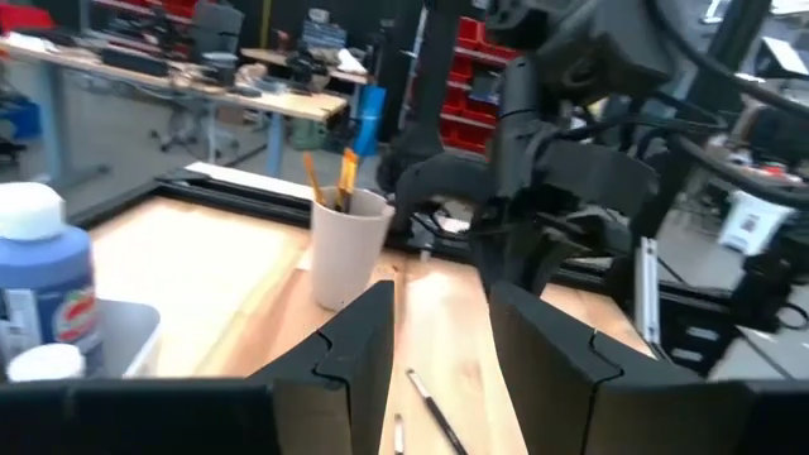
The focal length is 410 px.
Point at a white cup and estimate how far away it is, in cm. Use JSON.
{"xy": [349, 233], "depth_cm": 40.6}
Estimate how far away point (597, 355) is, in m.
0.07
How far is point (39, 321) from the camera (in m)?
0.22
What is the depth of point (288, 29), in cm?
419.6
